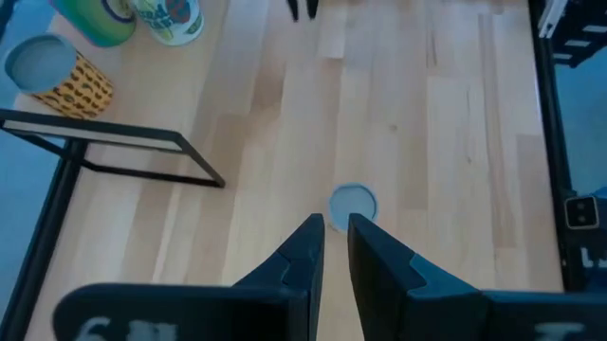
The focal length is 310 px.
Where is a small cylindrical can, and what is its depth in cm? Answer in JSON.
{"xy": [174, 18], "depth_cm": 31.8}
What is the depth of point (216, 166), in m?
0.464
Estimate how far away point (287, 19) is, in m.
0.539
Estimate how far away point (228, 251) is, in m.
0.430
